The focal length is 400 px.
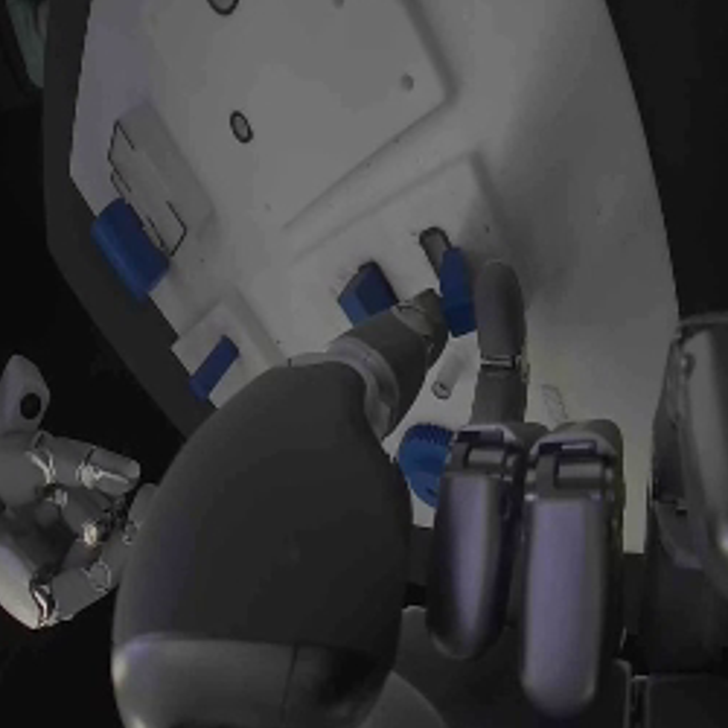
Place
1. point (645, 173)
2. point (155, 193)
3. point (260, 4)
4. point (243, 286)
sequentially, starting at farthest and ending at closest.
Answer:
1. point (243, 286)
2. point (155, 193)
3. point (260, 4)
4. point (645, 173)

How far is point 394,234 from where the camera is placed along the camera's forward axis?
149 mm

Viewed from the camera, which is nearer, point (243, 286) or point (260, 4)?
point (260, 4)

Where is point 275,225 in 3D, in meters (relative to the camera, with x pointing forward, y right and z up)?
(0.183, -0.043, 0.053)

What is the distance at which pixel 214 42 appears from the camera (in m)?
0.138

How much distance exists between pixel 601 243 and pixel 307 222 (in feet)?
0.420

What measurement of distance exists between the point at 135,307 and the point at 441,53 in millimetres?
408

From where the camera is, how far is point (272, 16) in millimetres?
119

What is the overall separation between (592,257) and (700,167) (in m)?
0.044

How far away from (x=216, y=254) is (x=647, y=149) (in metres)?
0.233

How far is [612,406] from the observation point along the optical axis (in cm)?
14.6

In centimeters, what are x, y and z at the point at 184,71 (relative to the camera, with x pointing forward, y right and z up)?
(15.5, -8.5, 10.6)

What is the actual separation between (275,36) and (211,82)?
0.045 m

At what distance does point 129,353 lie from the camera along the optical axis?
537 mm

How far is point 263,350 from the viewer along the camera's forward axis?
26.0cm

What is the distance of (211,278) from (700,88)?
274 millimetres

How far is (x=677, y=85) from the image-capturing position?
77 mm

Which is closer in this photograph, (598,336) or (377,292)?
(598,336)

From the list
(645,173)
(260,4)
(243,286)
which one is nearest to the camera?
(645,173)

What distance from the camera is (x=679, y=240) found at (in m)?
0.100

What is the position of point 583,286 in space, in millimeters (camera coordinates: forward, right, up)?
(125, 78, 23)

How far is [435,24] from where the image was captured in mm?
103

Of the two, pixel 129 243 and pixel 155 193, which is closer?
pixel 155 193
